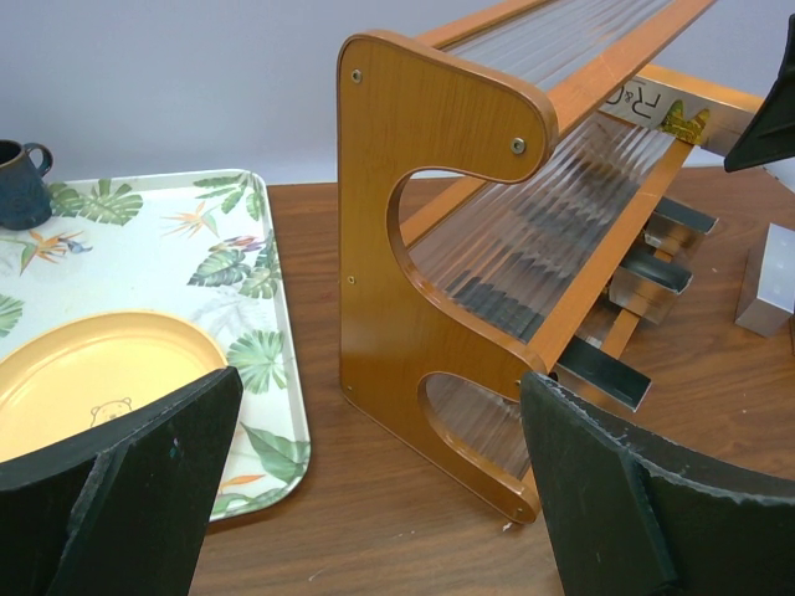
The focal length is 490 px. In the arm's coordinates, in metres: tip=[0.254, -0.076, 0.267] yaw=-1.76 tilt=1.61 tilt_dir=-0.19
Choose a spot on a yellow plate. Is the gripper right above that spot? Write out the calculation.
Yellow plate: at (97, 366)
Spot straight below the gripper: (364, 593)
Offset right in the image ≈ -0.242 m
Offset up in the image ≈ 0.167 m
Image right, in the arm's axes = (cos(yaw), sin(yaw)) = (cos(-1.76), sin(-1.76)) = (-0.188, -0.982)
Image up, in the arm's axes = (-sin(yaw), cos(yaw)) = (0.982, -0.188)
Move = offset right * image right + offset up * image up = -0.242 * (-0.188, -0.982) + 0.167 * (0.982, -0.188) = (0.209, 0.206) m
New position = tip + move = (0.254, -0.076) + (0.209, 0.206) = (0.463, 0.130) m
Distance to move = sqrt(0.209^2 + 0.206^2) = 0.293 m
Lined up (within 0.02 m)? 0.293 >= 0.02, so no
